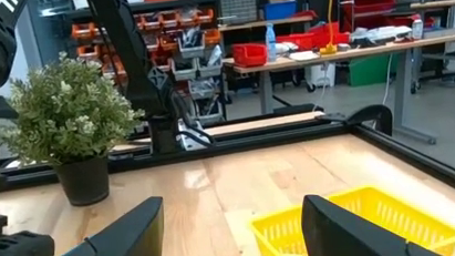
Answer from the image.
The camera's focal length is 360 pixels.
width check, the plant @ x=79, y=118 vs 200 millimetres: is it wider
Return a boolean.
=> False
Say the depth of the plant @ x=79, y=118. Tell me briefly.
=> Somewhere near 468 millimetres.
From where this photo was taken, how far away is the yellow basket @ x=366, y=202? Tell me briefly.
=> About 381 millimetres from the camera.
